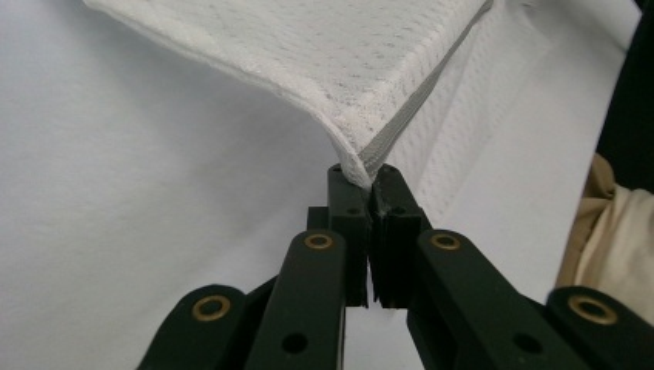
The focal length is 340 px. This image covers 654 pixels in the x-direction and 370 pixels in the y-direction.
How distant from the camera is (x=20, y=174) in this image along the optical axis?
10.1cm

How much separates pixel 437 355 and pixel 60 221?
4.41 inches

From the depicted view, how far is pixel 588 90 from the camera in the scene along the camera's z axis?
11.06 inches

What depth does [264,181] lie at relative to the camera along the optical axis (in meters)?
0.13

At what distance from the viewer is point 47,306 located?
0.312 feet

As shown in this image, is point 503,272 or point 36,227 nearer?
point 36,227

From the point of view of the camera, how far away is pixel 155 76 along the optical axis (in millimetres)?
127

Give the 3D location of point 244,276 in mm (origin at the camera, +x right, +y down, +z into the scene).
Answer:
(-30, 33, 120)

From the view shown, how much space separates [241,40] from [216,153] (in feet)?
0.15

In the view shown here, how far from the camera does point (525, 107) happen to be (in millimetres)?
234

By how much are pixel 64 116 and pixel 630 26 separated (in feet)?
1.65

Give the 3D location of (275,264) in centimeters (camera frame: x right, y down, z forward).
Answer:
(-2.0, 3.0, 12.6)

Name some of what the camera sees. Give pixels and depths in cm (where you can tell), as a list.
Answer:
- cream garment (610,224): 24.1 cm
- mesh (309,47)
- zipper (420,99)

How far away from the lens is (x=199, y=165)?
12.5 centimetres

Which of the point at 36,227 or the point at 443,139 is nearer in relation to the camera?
the point at 36,227

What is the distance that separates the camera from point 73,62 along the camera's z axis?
4.56 inches

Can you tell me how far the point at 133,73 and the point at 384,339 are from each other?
14.3 cm

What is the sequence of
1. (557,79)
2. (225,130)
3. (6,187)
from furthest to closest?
(557,79) > (225,130) > (6,187)
